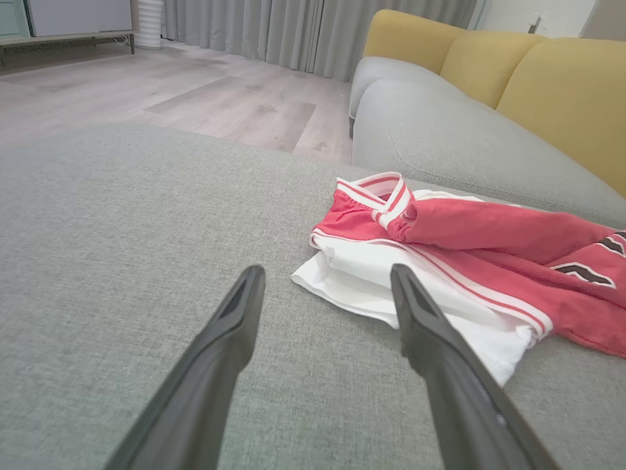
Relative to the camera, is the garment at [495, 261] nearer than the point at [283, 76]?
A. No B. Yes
B
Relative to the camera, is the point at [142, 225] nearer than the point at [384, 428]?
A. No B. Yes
A
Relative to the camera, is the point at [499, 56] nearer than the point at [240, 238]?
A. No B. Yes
A
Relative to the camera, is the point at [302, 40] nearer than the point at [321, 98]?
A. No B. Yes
A
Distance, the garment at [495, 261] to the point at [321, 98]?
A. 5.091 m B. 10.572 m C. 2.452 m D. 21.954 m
C
